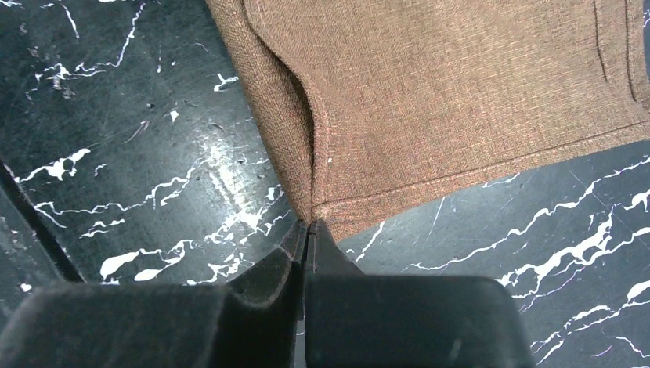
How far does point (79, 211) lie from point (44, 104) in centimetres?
6.2

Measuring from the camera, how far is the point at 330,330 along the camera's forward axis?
3.0 centimetres

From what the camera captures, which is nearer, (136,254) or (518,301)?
(136,254)

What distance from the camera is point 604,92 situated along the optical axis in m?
0.20

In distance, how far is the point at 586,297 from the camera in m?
0.24

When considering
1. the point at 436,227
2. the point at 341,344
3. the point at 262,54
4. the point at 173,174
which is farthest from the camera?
the point at 436,227

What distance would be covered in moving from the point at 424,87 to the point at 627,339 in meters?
0.25

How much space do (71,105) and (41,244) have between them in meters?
0.09

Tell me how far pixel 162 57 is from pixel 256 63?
0.06 m

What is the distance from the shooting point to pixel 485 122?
7.94 inches

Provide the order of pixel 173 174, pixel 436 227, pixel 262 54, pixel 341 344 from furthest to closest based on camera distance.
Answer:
pixel 436 227 → pixel 173 174 → pixel 262 54 → pixel 341 344

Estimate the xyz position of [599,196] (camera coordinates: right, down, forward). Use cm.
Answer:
(18.7, 0.9, 22.7)

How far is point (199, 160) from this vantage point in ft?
0.65

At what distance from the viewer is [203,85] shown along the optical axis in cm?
19.1

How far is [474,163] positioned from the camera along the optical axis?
20.5 centimetres

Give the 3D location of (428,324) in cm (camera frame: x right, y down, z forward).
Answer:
(0.9, 1.3, 3.1)

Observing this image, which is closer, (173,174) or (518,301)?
(173,174)

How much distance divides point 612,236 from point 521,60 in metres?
0.14

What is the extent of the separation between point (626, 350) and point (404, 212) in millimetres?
214

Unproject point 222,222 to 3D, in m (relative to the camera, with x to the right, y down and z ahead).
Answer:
(-0.063, 0.024, 0.207)

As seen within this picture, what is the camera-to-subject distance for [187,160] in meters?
0.20

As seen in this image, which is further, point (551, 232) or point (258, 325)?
point (551, 232)

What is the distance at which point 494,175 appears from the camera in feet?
0.68
